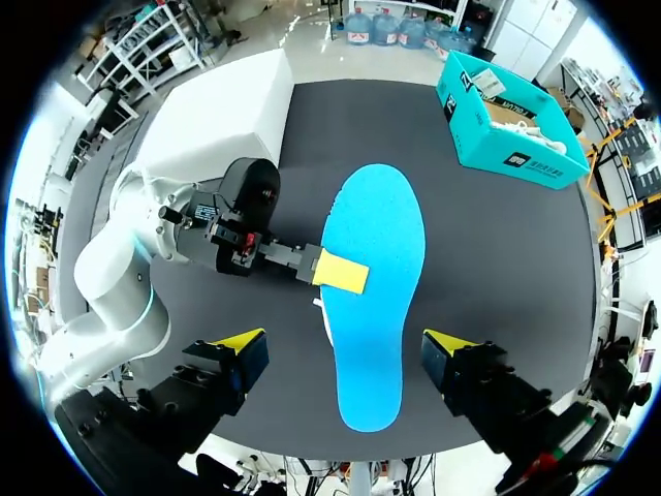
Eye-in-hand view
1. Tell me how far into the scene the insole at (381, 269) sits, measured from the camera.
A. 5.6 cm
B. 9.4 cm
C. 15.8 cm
C.
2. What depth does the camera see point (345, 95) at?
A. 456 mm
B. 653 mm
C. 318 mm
A.
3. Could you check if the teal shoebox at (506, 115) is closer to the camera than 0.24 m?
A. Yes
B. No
B.
